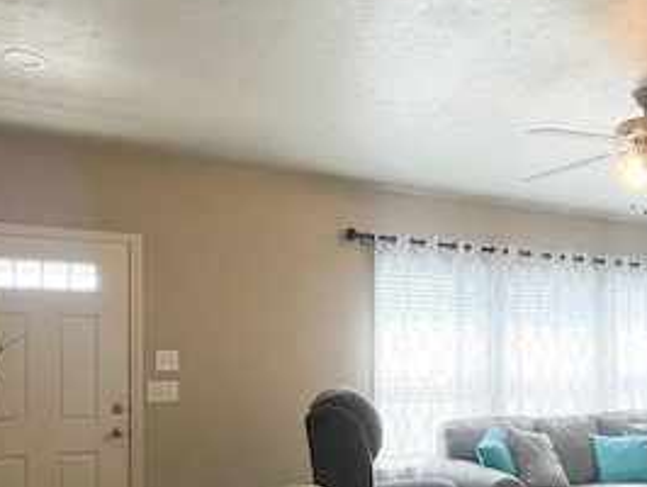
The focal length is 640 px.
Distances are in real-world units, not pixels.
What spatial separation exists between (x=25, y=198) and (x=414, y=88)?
2246 mm

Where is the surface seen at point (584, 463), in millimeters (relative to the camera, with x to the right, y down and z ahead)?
(1875, 1572, 4177)

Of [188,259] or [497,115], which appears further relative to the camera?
[188,259]

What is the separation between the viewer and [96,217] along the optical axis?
3.96 meters

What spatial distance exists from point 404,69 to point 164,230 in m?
1.90

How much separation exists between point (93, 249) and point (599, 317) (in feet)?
12.4

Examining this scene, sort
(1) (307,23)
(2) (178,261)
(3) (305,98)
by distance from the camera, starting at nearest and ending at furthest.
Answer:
(1) (307,23) < (3) (305,98) < (2) (178,261)

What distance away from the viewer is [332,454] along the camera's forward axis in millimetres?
2880

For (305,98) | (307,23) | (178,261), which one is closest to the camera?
(307,23)

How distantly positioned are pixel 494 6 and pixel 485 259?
2.65 meters

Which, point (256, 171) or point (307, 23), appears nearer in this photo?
point (307, 23)

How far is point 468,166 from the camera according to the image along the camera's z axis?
4128 mm

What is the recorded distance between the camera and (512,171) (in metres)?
4.18

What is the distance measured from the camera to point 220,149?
400 centimetres

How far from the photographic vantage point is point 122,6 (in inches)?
98.3

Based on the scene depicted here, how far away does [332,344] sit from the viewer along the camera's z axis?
4.28m

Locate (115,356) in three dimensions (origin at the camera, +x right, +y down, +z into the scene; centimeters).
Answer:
(-117, 69, 386)

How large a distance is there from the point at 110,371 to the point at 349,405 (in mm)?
1584

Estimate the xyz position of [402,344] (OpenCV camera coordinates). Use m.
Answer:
(0.58, 0.73, 4.43)

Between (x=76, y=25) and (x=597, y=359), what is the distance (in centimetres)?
424

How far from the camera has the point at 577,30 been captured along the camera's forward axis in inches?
95.8

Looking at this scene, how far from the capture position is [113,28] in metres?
2.66

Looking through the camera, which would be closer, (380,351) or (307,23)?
(307,23)
